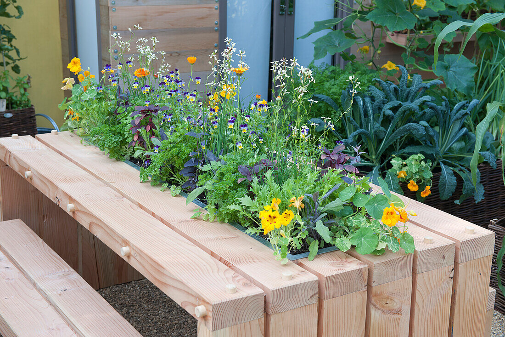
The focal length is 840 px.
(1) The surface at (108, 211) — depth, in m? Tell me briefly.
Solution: Estimated at 3.1m.
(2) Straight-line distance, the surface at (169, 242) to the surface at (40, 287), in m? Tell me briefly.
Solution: Roughly 0.7m in a straight line.
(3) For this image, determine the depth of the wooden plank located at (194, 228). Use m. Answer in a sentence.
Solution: It's 3.0m away.
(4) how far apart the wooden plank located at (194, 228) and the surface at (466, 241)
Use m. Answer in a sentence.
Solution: I'd say 1.0m.
